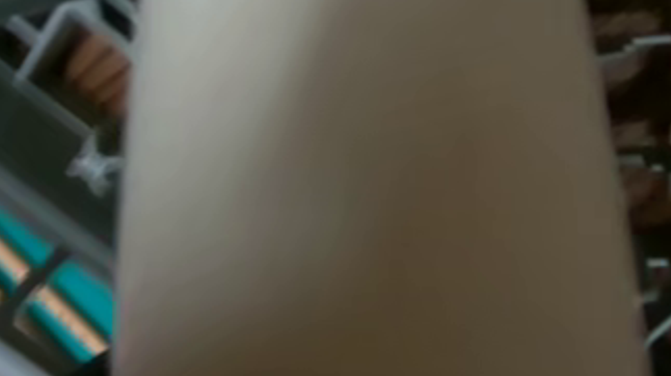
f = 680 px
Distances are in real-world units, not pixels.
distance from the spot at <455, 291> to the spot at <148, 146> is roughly 0.044 metres
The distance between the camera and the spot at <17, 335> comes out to 0.168 metres.
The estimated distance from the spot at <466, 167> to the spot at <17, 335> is 0.134 metres.
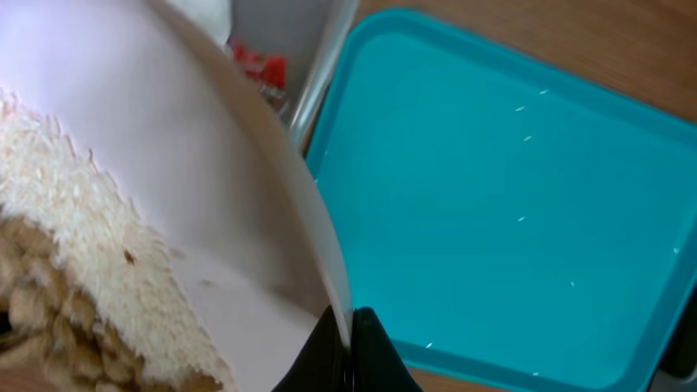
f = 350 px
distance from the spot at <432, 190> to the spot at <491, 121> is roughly 0.083 metres
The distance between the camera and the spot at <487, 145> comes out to 0.330 metres.
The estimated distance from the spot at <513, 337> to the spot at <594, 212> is 0.150 metres.
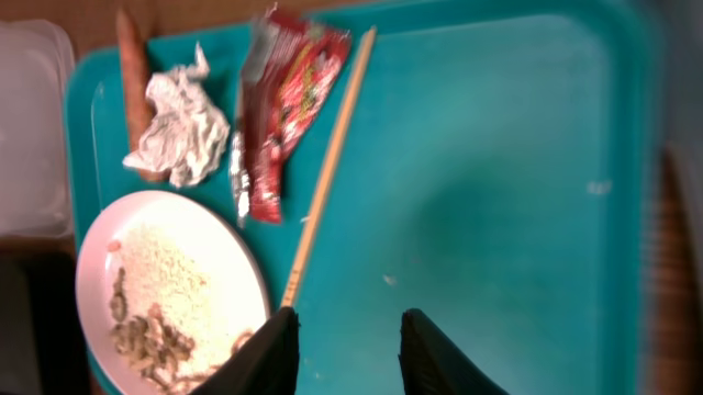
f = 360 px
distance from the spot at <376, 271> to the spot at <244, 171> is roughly 0.109 metres
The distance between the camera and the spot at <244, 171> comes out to 0.230 metres.
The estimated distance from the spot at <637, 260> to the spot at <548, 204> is 0.051 metres.
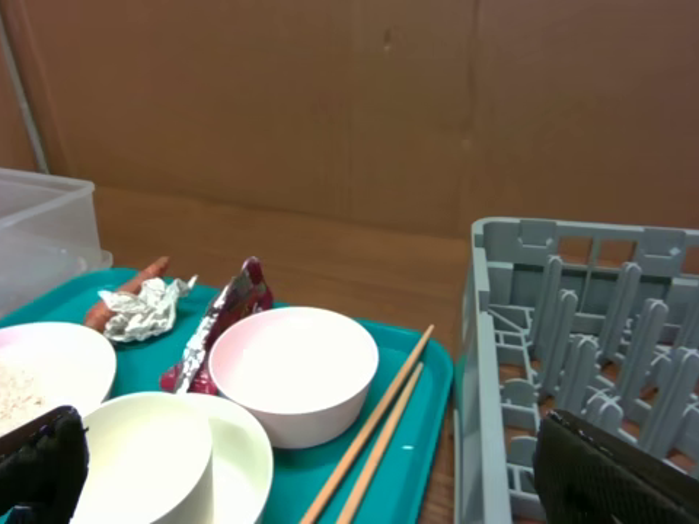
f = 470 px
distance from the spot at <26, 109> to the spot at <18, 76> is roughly 0.073 metres
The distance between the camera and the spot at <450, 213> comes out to 0.619 metres.
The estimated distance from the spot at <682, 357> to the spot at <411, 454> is 0.165 metres.
